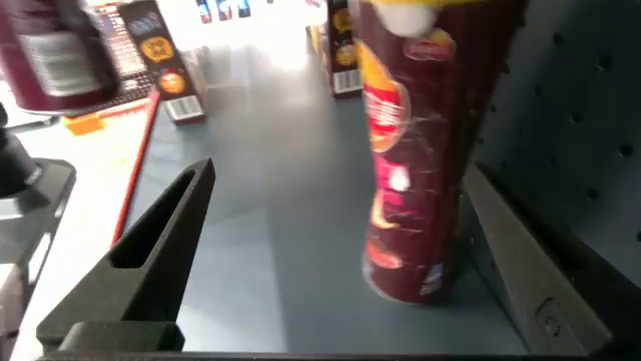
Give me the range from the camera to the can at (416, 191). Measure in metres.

about 0.156 metres

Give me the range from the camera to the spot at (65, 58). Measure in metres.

about 0.195 metres

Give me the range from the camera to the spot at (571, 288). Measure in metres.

about 0.071 metres

